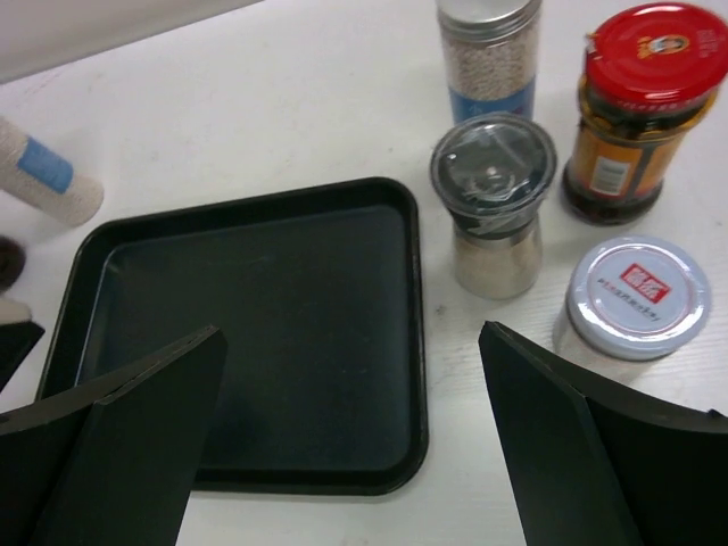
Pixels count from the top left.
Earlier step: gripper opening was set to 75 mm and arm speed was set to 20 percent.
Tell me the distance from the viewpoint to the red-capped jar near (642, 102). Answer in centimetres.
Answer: Roughly 21cm.
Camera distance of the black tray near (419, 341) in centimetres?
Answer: Roughly 31cm.
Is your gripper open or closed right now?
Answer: My gripper is open, with its two fingers spread apart.
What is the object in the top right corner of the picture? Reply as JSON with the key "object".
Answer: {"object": "glass jar with a red lid"}
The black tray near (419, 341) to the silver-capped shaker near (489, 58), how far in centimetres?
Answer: Roughly 18cm.
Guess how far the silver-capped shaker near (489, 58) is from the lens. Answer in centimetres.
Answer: Roughly 26cm.
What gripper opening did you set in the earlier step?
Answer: I set the gripper opening to 75 mm.
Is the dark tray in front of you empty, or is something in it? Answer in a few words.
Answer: It looks empty.
